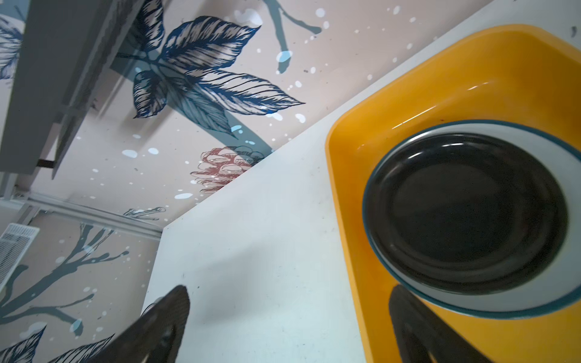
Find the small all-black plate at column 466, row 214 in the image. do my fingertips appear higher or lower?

lower

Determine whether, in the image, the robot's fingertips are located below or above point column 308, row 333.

above

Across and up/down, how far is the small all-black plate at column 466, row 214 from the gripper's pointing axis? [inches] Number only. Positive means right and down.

(6.8, 1.2)

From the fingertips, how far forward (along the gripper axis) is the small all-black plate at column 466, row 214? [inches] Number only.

3.8

